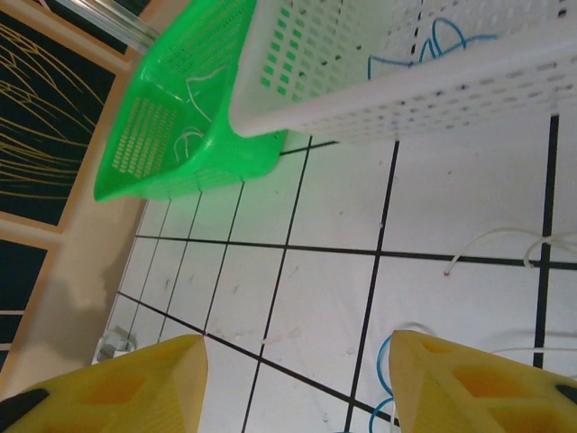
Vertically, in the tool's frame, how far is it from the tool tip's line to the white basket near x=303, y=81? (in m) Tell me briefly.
Nudge it 0.045 meters up.

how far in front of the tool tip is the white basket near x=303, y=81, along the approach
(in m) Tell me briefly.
Still 0.230 meters.

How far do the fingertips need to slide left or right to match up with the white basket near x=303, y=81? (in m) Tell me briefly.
My estimate is 0.009 meters to the right.

